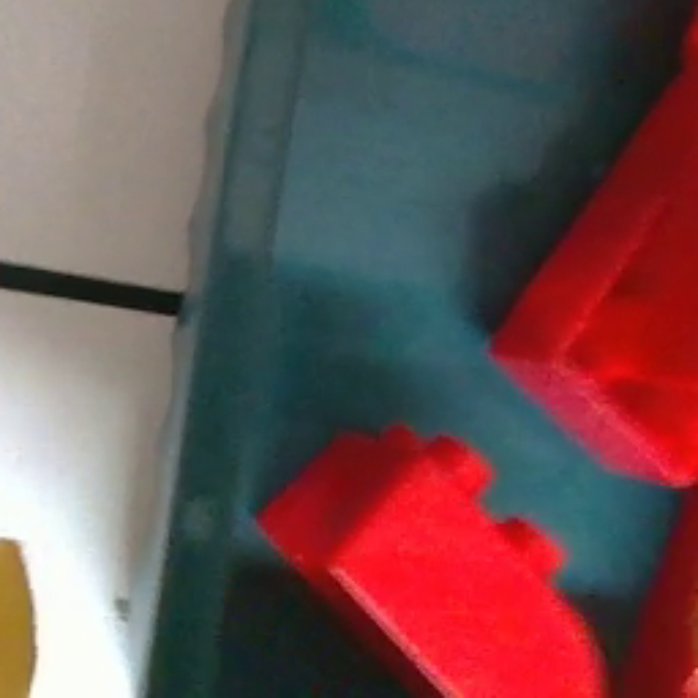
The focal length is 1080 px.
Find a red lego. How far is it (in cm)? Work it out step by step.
Position in the image: (383, 524)
Edge pixels: (403, 674), (542, 536)
Apparent span = √((542 − 403)² + (674 − 536)²) = 196 px
Physical span ≈ 2.6 cm
Distance from the camera = focal length × physical span ÷ apparent span = 1080 × 2.6 ÷ 196 = 14.3 cm
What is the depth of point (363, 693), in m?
0.161
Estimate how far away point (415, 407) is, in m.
0.170
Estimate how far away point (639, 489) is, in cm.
18.4
